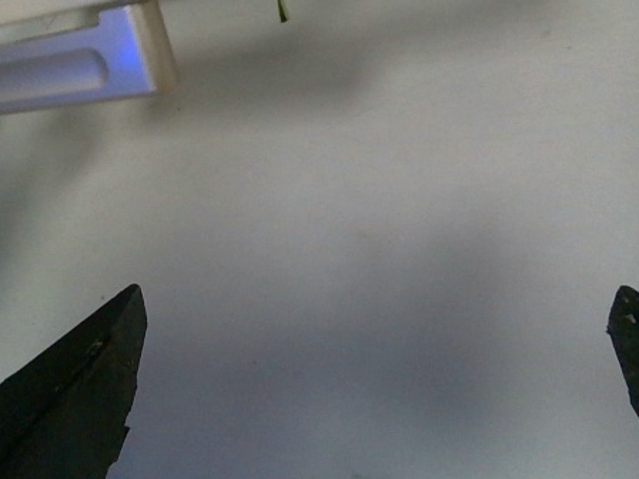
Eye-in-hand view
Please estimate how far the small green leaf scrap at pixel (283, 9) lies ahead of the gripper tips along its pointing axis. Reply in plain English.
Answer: Around 23.6 cm to go.
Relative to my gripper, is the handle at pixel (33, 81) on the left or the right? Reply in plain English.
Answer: Left!
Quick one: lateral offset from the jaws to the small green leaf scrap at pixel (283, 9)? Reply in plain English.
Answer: About 2.8 cm to the left.
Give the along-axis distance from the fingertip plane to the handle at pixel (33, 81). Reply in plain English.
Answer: Close to 11.6 cm.
